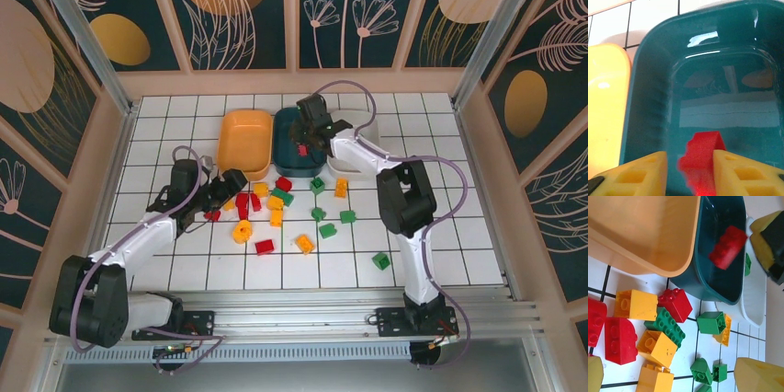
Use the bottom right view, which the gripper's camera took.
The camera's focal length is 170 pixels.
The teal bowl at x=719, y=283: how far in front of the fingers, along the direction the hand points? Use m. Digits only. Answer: 0.267
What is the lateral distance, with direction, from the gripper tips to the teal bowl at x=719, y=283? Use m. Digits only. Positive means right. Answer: +0.107
